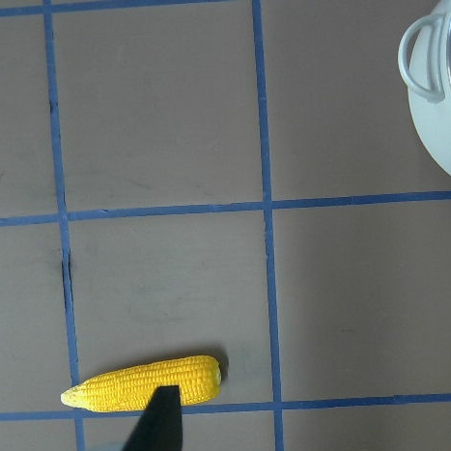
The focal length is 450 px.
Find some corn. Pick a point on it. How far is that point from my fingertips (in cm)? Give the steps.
Where the fingertips would meet: at (313, 393), depth ≈ 16.0 cm
Corn: at (125, 390), depth ≈ 48.8 cm
Forward = object depth - fingertip depth = 48.8 - 16.0 = 32.8 cm
Right of the fingertips ≈ -18.2 cm
Down from the fingertips ≈ 11.6 cm
Total distance = √(forward² + right² + down²) = √(32.8² + (-18.2)² + 11.6²) = 39.3 cm
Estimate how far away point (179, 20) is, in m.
0.507
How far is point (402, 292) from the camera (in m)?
0.518
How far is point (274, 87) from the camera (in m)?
0.509
